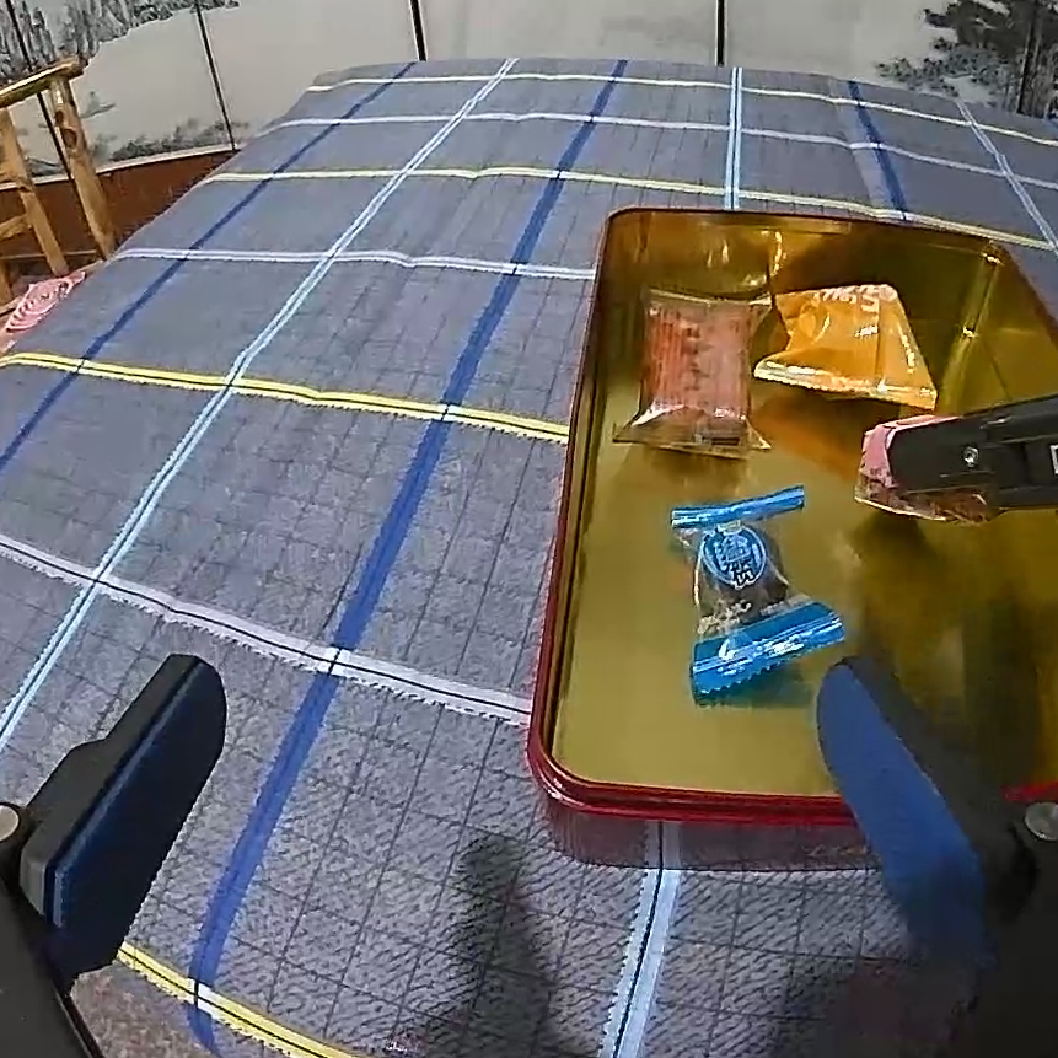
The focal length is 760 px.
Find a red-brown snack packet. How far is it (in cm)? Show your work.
Position in the image: (696, 377)
Edge pixels: (640, 367), (750, 380)
Size in the image = √((750 − 640)² + (380 − 367)²) = 111 px
Physical size ≈ 4.0 cm
Depth = focal length × physical size / size in the image = 760 × 4.0 / 111 = 27.4 cm
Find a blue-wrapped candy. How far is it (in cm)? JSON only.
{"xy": [741, 599], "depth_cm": 20.1}
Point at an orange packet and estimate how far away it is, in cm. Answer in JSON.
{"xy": [852, 347], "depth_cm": 25.6}
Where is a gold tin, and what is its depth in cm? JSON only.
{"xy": [957, 673], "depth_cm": 19.1}
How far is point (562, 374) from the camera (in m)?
0.301
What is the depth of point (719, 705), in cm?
19.5
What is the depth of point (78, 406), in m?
0.318
